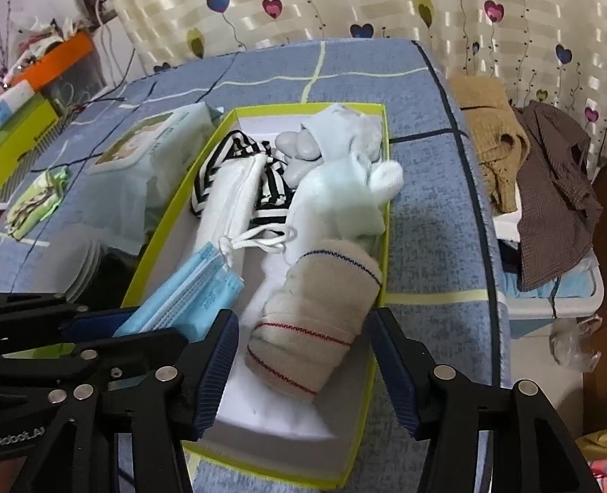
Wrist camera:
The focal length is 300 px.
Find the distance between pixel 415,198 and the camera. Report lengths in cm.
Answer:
That's 20.9 cm.
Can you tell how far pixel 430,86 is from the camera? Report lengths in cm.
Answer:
Roughly 28.8 cm from the viewpoint.
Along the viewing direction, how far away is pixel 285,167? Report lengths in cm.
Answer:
The depth is 21.4 cm.
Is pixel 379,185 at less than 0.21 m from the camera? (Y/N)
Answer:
Y.
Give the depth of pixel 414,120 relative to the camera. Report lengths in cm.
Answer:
Approximately 25.9 cm.
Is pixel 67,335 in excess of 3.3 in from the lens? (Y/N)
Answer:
Y.
